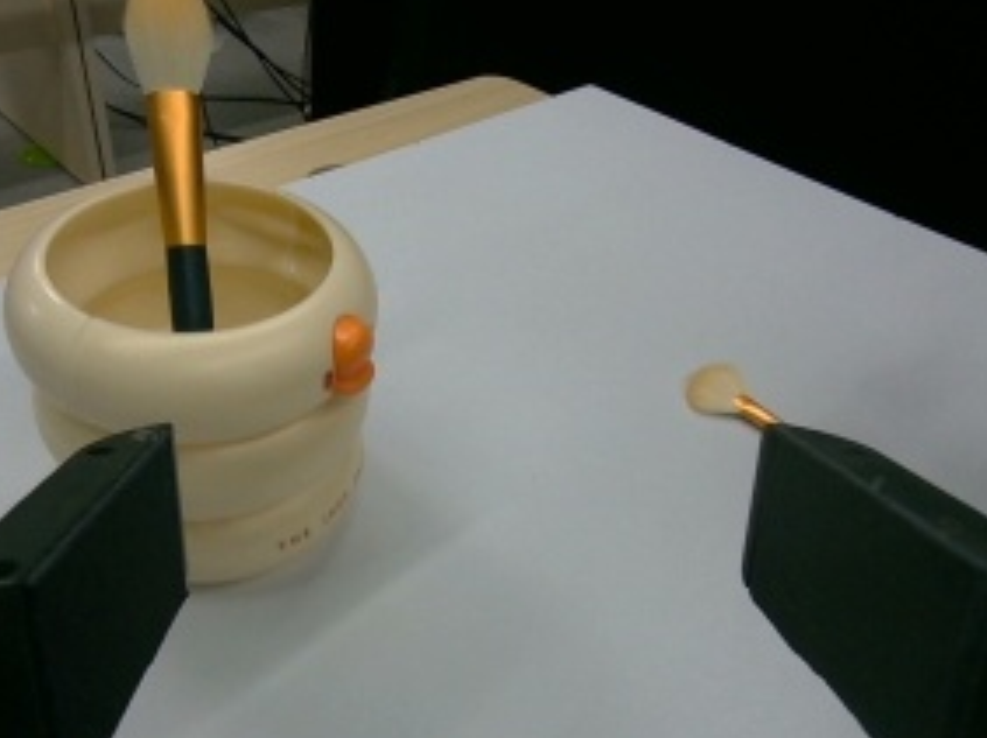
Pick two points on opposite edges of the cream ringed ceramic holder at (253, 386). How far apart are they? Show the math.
Actual size ≈ 8.8 cm
Opposite edges: (33, 382), (369, 382)
Size in pixels = 369 - 33 = 336 px
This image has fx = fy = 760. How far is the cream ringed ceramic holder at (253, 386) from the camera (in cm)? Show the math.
Depth = focal length · actual size / size in pixels = 760 · 8.8 / 336 = 19.9 cm
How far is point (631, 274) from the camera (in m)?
0.419
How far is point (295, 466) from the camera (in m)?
0.220
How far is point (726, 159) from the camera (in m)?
0.538
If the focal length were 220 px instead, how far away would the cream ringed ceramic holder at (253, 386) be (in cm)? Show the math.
Depth = focal length · actual size / size in pixels = 220 · 8.8 / 336 = 5.8 cm
